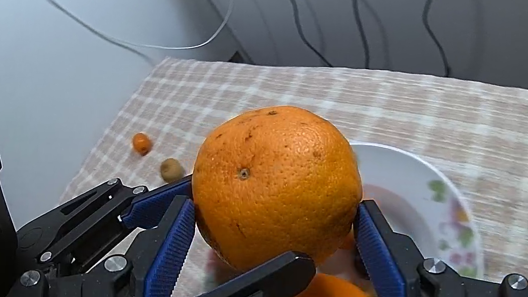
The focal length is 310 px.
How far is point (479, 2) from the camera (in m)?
0.319
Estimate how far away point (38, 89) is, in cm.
37.9
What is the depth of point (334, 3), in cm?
46.4
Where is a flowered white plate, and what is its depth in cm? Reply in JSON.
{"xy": [418, 200], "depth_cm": 17.7}
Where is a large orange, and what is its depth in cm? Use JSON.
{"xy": [276, 182], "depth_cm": 10.4}
